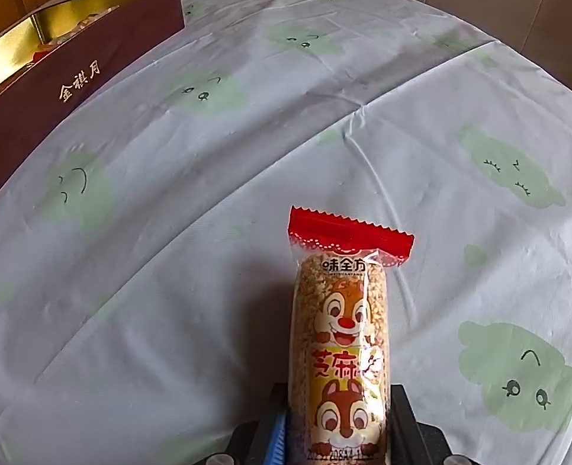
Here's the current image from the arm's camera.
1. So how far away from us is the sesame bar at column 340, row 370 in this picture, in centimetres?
9.4 cm or so.
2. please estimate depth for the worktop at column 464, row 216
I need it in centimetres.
About 15.9 cm.
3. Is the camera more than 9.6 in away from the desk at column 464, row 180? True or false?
false
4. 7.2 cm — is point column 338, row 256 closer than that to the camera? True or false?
false
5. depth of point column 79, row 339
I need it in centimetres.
It's roughly 12.7 cm from the lens.
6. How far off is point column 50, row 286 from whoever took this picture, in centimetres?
The camera is 14.2 cm from point column 50, row 286.
